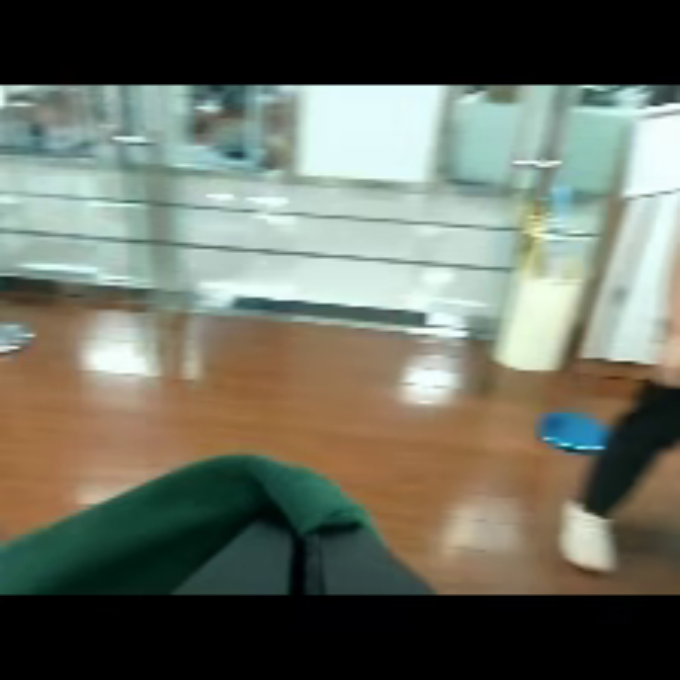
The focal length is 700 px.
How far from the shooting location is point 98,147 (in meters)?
1.58

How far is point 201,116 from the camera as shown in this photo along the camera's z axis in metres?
1.52

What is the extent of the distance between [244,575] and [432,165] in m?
1.50

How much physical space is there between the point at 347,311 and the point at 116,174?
0.64m

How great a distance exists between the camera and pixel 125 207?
5.452 feet

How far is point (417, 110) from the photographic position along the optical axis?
146.3 cm

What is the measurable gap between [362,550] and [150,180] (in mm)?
1595

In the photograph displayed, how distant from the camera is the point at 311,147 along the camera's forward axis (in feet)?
5.04

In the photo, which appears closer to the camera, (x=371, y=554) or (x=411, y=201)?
(x=371, y=554)

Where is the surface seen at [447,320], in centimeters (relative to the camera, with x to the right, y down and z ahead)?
(37.5, -14.2, 171.0)

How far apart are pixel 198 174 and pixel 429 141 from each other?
524 millimetres

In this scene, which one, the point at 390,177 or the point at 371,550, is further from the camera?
the point at 390,177

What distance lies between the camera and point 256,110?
150.7 cm

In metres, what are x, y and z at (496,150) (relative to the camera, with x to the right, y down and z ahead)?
(0.426, -0.483, 1.477)

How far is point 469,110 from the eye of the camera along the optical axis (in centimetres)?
144.4

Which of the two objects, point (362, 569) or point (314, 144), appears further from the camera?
point (314, 144)

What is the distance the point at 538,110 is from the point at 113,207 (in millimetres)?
971

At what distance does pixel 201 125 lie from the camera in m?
1.54

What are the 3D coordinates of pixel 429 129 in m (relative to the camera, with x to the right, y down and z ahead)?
(0.285, -0.529, 1.478)

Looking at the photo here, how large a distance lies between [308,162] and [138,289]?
547 millimetres

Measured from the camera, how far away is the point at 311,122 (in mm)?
1509
